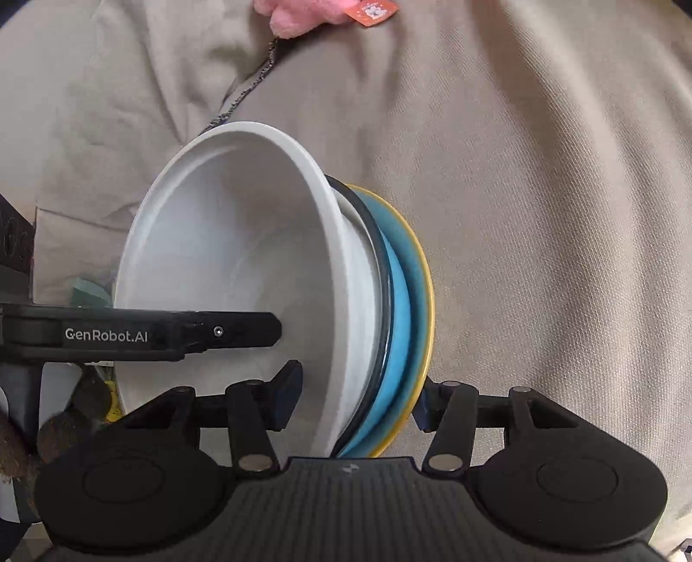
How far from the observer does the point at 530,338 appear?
0.475ft

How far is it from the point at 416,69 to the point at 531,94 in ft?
0.29

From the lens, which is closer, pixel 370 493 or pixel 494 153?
pixel 370 493

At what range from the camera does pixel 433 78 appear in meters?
0.18

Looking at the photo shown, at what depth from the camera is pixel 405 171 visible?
194mm

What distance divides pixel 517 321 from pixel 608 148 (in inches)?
4.29

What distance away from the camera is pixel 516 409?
0.07m

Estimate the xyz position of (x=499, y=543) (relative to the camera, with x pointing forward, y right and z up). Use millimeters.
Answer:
(33, 22, -38)

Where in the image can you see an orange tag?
(373, 11)

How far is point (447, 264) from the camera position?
0.17m

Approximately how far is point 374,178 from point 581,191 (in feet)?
0.43

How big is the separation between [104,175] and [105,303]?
38.6 centimetres

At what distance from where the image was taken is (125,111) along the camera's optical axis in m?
0.33

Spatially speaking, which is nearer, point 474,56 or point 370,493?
point 370,493

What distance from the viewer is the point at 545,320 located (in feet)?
0.46

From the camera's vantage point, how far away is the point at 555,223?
138 mm

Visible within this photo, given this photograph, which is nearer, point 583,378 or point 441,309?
point 583,378

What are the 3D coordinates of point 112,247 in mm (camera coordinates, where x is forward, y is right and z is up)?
(602, -559, 105)
